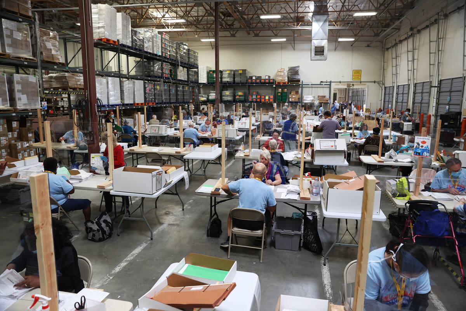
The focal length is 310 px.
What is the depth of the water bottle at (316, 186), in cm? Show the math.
Opposite edges: (316, 177), (315, 195)
Physical size ≈ 27.7 cm
Apparent size = √((316 - 315)² + (195 - 177)²) = 18 px
Depth = focal length · physical size / apparent size = 310 · 27.7 / 18 = 477.1 cm
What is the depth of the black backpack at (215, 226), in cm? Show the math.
Opposite edges: (214, 217), (214, 237)
Physical size ≈ 33.7 cm
Apparent size = 237 - 217 = 20 px
Depth = focal length · physical size / apparent size = 310 · 33.7 / 20 = 522.4 cm
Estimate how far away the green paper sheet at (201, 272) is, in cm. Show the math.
Opposite edges: (182, 268), (226, 276)
Physical size ≈ 35.3 cm
Apparent size = √((226 - 182)² + (276 - 268)²) = 45 px
Depth = focal length · physical size / apparent size = 310 · 35.3 / 45 = 243.2 cm
